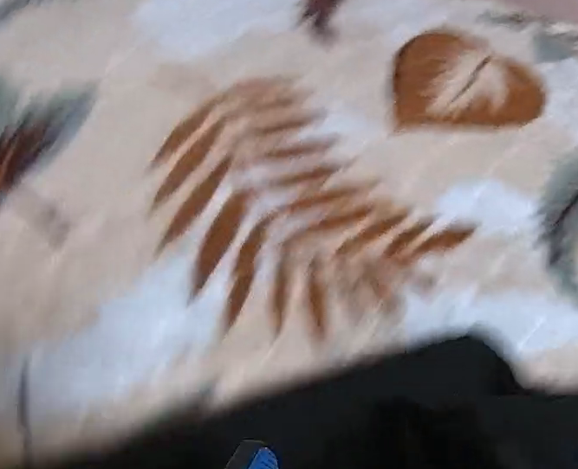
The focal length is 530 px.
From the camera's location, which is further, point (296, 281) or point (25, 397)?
point (296, 281)

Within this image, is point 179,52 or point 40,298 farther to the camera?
point 179,52

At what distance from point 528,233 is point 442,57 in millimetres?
160

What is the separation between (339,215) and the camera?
9.71 inches

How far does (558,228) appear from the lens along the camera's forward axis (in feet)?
0.92

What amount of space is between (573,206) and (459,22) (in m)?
0.20

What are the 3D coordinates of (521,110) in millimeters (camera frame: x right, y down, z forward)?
(160, -93, 347)

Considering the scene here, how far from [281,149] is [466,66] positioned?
18.5cm

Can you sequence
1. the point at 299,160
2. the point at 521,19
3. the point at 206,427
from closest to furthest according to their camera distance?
the point at 206,427 → the point at 299,160 → the point at 521,19

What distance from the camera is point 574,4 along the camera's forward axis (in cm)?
48.7

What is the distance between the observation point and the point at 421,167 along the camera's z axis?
0.28 m

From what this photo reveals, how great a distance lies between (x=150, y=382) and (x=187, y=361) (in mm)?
16

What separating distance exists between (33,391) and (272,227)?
0.400 feet

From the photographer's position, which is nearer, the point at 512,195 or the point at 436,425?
the point at 436,425

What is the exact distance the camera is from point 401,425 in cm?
17.0

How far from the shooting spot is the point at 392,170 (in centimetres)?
27.4

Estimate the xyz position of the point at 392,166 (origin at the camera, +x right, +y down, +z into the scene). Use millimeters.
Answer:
(54, -36, 276)

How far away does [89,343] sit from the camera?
0.610 ft

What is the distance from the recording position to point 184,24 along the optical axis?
311 millimetres

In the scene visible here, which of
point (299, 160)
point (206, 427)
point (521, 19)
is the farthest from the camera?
point (521, 19)

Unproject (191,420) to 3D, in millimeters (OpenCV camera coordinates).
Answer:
(-36, 63, 178)

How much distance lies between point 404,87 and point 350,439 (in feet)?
0.76

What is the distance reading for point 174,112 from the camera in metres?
0.27
